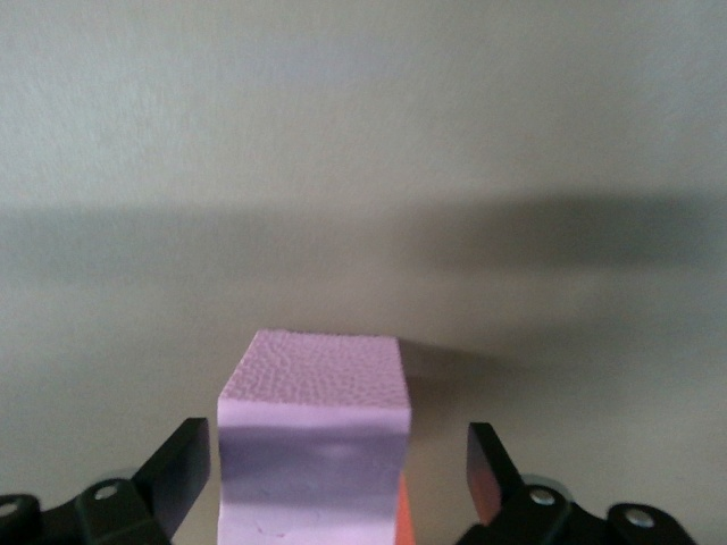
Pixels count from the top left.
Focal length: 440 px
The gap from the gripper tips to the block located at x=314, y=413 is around 4.6 centimetres.
